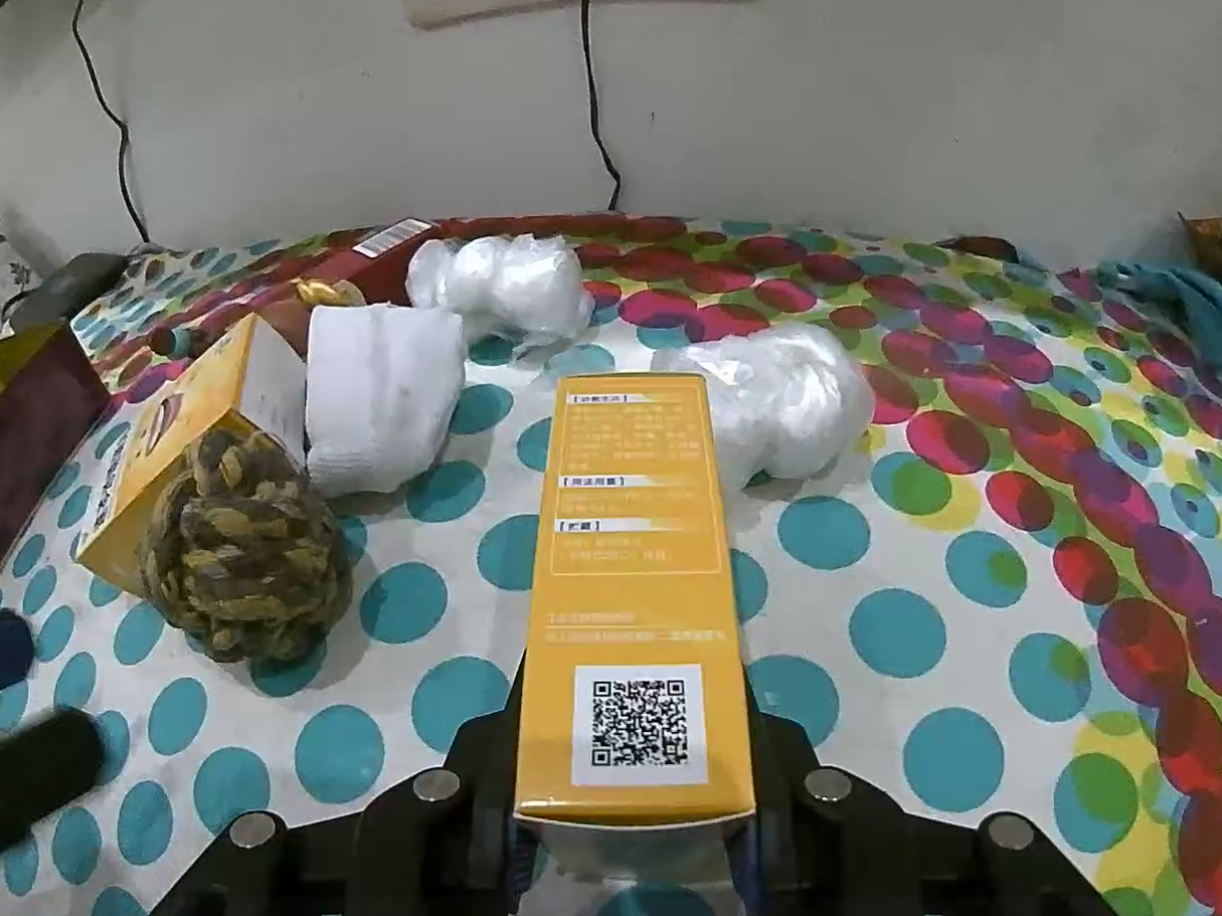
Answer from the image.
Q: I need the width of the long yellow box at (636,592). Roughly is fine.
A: 1 inch.
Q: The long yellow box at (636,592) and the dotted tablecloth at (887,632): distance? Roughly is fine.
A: 3 inches.
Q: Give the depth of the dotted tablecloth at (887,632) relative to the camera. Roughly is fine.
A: 5 inches.
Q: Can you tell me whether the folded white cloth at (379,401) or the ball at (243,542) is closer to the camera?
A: The ball.
